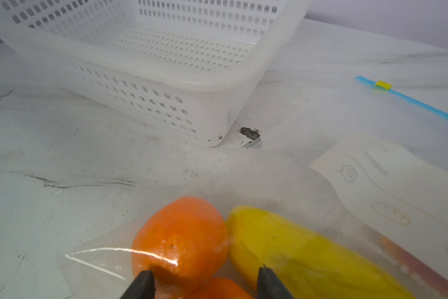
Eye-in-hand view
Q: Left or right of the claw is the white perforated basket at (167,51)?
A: left
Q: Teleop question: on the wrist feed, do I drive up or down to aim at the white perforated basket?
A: up
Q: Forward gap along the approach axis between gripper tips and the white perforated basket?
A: 30.5 centimetres
